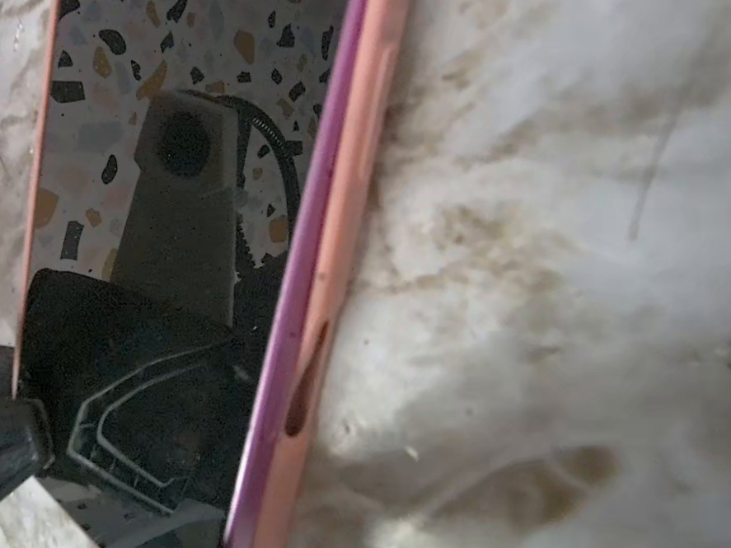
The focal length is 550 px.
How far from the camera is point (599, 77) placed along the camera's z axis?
80 millimetres

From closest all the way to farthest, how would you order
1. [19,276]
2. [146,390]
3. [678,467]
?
[678,467]
[146,390]
[19,276]

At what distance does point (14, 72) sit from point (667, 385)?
0.484 feet

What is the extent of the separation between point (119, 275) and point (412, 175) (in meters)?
0.058

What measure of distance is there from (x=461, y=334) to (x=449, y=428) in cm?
1.4

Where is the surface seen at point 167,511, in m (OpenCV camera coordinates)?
(-0.039, 0.044, 0.103)

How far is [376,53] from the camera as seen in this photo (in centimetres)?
8.2

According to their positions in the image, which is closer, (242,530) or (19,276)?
(242,530)

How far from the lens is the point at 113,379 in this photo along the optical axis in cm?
10.3

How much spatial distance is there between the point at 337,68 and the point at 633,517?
0.222ft

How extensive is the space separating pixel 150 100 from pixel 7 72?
6.1 centimetres

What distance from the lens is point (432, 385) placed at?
0.092 meters

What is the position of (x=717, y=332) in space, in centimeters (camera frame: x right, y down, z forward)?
(3.9, 0.6, 7.9)

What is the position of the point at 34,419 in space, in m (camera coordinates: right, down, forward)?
(-0.069, 0.029, 0.104)

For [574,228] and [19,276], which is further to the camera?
[19,276]

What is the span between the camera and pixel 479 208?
0.087m

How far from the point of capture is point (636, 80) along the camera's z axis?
0.079m

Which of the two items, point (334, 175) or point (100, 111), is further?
point (100, 111)

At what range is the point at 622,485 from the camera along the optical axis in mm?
84

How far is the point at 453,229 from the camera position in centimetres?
8.9

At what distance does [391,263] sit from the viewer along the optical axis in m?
0.093

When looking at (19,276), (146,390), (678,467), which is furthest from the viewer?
(19,276)

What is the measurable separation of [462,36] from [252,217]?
0.040 meters
